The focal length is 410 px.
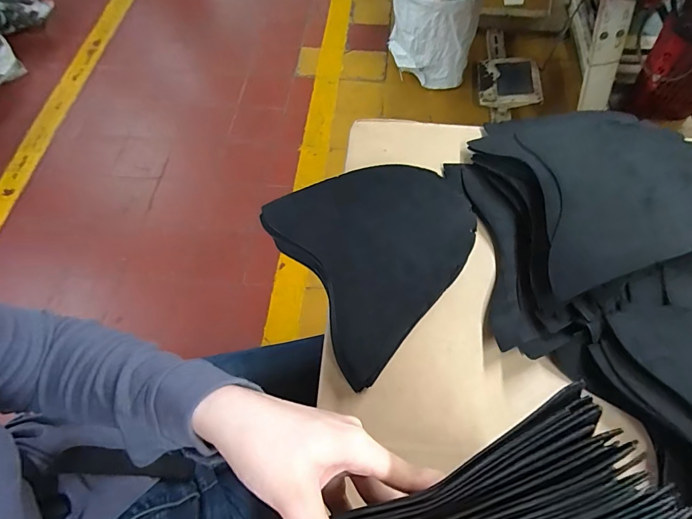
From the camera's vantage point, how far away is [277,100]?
1642mm

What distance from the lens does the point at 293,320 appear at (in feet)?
4.358

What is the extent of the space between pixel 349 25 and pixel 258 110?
67.2 centimetres

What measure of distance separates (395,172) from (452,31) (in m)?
1.240

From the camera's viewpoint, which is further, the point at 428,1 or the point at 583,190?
the point at 428,1

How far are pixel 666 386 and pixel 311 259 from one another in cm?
39.3

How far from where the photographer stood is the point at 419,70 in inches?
64.02

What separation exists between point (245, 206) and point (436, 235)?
3.695ft

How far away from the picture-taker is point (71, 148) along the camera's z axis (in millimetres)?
1709

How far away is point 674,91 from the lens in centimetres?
141.6

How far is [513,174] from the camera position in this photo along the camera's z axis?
517 millimetres

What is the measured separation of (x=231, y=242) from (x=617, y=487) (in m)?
1.358

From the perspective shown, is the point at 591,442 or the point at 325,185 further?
the point at 325,185

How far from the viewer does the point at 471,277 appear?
48.5cm

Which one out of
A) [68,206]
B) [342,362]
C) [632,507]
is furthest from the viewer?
[68,206]

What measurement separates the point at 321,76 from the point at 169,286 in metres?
1.035

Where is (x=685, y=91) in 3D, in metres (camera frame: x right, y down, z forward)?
(1.223, -0.605, 1.395)

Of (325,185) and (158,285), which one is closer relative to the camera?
(325,185)

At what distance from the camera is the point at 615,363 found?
408 millimetres

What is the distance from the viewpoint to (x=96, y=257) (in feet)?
4.656

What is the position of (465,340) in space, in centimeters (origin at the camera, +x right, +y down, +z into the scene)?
(13.7, 9.2, 46.1)

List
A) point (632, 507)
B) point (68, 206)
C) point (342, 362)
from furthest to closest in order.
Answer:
point (68, 206), point (342, 362), point (632, 507)

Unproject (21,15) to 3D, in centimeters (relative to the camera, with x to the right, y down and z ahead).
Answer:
(-135.3, -102.3, 181.5)
